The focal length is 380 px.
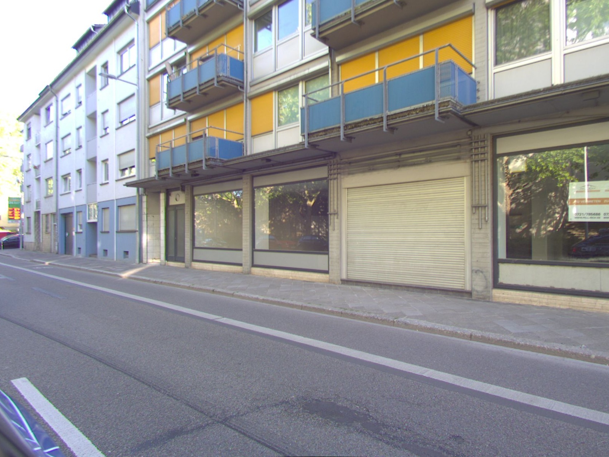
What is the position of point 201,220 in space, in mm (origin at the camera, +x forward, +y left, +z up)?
(16330, 4354, 336)

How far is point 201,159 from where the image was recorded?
12633 mm

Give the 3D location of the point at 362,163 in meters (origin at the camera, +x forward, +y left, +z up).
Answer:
(9.97, -1.55, 1.68)

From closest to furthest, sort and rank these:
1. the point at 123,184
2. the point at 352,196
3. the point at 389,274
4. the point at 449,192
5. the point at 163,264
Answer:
the point at 449,192 → the point at 389,274 → the point at 352,196 → the point at 163,264 → the point at 123,184

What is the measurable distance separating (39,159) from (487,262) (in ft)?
131

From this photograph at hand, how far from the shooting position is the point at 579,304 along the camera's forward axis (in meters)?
6.59

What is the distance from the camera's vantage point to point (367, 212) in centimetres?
986

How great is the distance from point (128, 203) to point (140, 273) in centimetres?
638

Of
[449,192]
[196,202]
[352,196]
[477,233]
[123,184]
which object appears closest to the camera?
[477,233]

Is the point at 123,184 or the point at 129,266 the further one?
the point at 123,184

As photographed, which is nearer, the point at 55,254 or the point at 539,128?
the point at 539,128

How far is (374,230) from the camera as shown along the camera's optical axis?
9718 millimetres

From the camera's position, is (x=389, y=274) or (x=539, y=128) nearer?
(x=539, y=128)

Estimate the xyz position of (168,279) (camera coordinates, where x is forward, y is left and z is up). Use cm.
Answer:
(1325, 464, -169)

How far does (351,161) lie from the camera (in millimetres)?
9965

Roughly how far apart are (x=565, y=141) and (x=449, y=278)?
3.44 metres

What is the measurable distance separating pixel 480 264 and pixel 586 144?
2.85m

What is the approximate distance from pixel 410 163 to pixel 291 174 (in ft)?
13.6

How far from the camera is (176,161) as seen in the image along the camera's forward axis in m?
13.9

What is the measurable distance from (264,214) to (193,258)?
14.0 ft

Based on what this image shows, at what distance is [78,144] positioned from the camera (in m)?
26.8

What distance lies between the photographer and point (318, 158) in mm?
10787

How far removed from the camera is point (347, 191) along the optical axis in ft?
34.0
